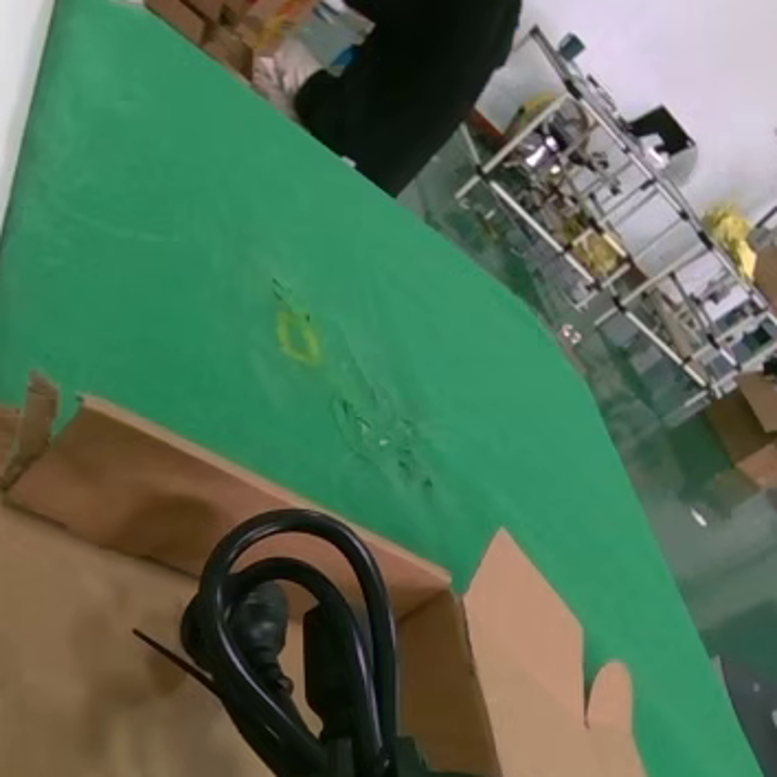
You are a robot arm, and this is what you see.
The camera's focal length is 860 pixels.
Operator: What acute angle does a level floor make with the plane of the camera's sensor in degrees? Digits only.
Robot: 65
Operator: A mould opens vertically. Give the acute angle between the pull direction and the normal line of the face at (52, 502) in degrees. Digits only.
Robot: 87
